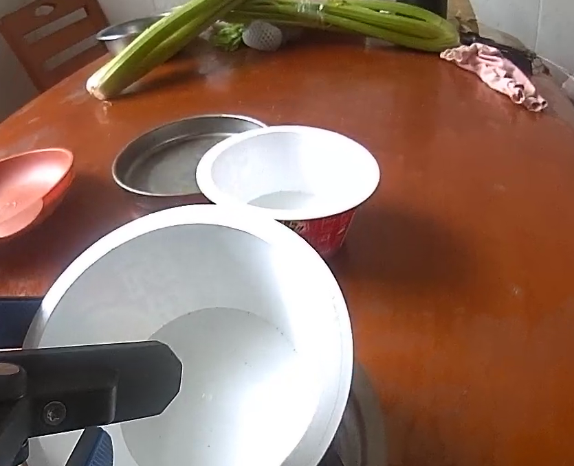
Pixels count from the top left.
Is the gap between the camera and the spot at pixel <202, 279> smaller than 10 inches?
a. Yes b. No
a.
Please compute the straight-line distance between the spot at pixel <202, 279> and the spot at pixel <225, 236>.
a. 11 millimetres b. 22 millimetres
b.
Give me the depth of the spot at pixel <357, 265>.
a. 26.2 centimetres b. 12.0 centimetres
a.
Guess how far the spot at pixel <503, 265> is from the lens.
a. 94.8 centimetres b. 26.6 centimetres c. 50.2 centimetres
b.
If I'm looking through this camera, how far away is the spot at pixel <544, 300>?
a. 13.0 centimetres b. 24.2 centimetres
b.
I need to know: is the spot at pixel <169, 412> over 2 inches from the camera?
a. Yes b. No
a.
